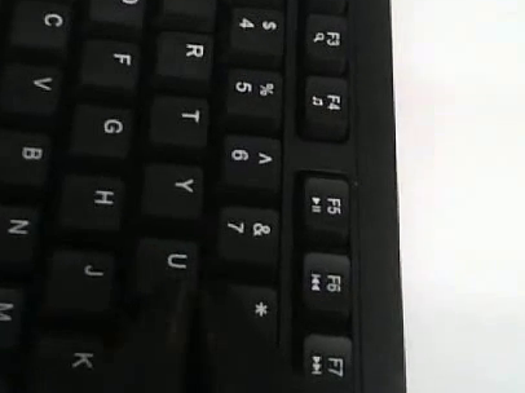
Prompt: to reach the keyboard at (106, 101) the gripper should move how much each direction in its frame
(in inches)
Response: Left by 0.8 inches; up by 1.4 inches; forward by 2.3 inches

